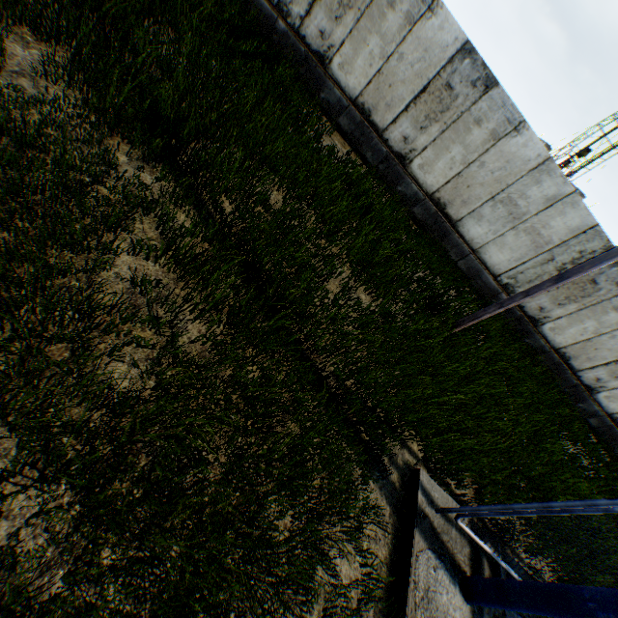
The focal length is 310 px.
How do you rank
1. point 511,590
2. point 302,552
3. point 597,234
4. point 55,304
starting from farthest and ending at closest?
point 597,234, point 511,590, point 302,552, point 55,304

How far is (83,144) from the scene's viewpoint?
12.2ft

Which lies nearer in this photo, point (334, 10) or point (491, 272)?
point (334, 10)

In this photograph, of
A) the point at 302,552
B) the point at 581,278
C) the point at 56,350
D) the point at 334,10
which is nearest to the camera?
the point at 56,350

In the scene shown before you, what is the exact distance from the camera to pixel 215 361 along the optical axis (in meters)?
3.28

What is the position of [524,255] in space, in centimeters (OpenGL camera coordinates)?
(691, 172, -990)

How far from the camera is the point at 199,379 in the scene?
298 cm

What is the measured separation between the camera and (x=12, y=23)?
153 inches

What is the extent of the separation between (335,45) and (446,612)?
12.2 m

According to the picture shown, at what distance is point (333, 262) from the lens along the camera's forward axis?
207 inches

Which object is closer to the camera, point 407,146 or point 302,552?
point 302,552

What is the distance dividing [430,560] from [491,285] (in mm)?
9290

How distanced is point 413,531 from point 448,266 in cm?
796

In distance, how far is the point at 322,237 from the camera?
19.9 ft

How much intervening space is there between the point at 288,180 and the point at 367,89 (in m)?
5.25

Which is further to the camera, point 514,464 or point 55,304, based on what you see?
point 514,464

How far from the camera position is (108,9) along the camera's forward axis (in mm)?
4750

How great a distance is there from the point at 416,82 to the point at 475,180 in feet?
10.5

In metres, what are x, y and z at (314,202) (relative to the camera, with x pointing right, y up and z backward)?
(0.11, 2.17, -6.29)

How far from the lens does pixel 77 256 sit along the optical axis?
9.86 feet

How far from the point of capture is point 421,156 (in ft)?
31.0

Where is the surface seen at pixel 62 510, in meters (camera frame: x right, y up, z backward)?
(-1.57, -1.28, -1.96)

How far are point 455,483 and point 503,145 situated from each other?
872cm
